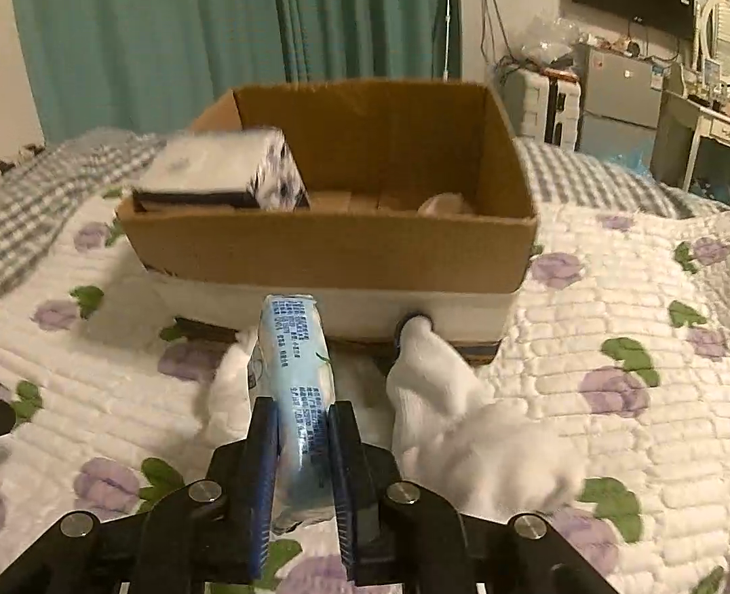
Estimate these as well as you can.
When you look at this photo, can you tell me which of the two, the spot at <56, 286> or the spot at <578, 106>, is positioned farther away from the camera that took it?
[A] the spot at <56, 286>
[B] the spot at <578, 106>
B
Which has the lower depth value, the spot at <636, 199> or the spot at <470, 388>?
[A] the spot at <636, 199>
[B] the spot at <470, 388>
B
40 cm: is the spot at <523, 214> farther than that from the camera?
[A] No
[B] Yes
A
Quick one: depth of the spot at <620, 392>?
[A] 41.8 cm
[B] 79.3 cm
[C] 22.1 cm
C
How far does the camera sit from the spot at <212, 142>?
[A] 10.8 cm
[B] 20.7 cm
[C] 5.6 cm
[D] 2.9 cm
B
